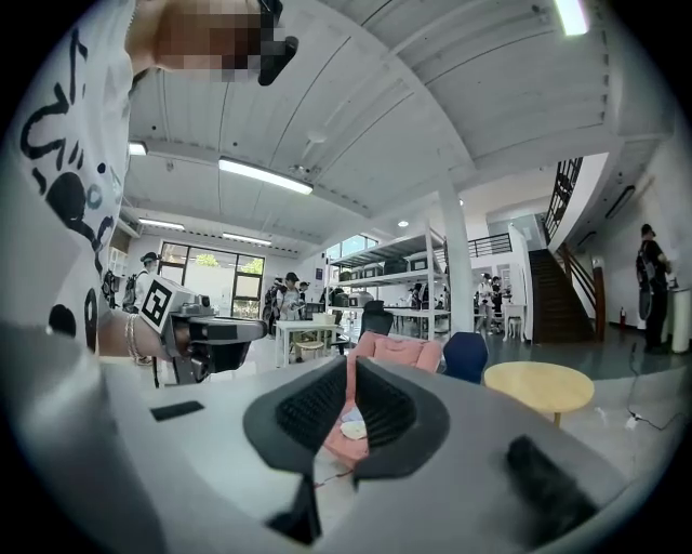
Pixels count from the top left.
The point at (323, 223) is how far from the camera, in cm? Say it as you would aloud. three hundred seventy-seven centimetres
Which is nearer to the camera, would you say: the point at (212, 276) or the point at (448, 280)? the point at (448, 280)
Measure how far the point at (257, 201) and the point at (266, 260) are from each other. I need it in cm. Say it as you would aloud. two hundred seventy-six centimetres
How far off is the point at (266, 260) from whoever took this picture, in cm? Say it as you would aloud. five hundred nineteen centimetres
